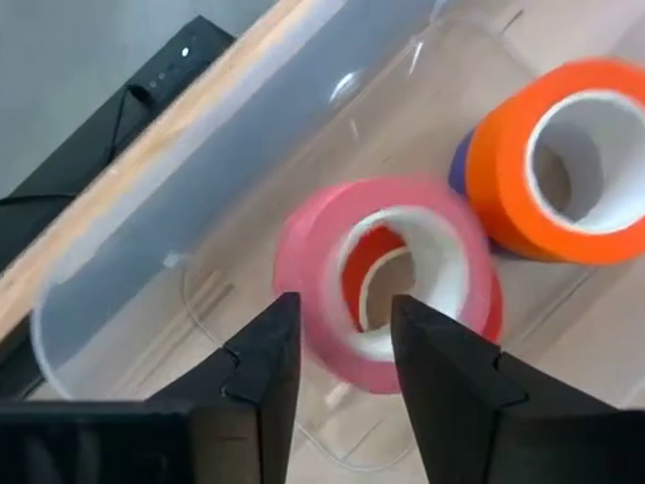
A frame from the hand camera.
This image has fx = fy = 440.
The pink roll at (386, 281) lies at roughly 17.1 centimeters from the camera.
The pink roll at (386, 281) and the spot at (65, 30) sit about 117.1 centimeters from each other.
The real-world distance between the spot at (70, 30) and the spot at (375, 188) is approximately 116.8 centimeters.
The estimated distance from the spot at (442, 86) to the spot at (101, 268) is 15.4 centimeters.
In the real scene, the spot at (347, 137) and the spot at (432, 61) are separated by 4.7 centimeters, point to point.
The distance between the lens and the spot at (70, 30) is 100.6 centimeters.
